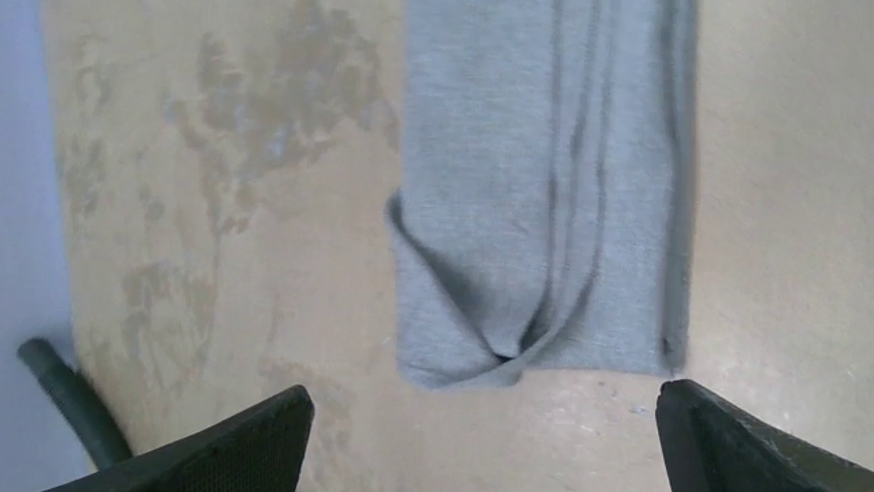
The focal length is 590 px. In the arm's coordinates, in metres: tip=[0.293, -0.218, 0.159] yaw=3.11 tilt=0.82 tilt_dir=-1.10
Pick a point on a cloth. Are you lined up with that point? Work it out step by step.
Cloth: at (541, 203)
Spot straight below the gripper: (634, 320)
Error right in the picture: about -0.050 m
Error up in the picture: about 0.051 m
Picture right, in the arm's axes = (cos(yaw), sin(yaw)) = (cos(3.11), sin(3.11)) = (-1.000, 0.032)
Picture up, in the arm's axes = (-sin(yaw), cos(yaw)) = (-0.032, -1.000)
Move = error right * picture right + error up * picture up = -0.050 * (-1.000, 0.032) + 0.051 * (-0.032, -1.000) = (0.048, -0.053) m
Target = tip + move = (0.293, -0.218) + (0.048, -0.053) = (0.341, -0.271) m
Length of the move = sqrt(0.048^2 + (-0.053)^2) = 0.072 m
Lined up (within 0.02 m)? 0.072 >= 0.02, so no
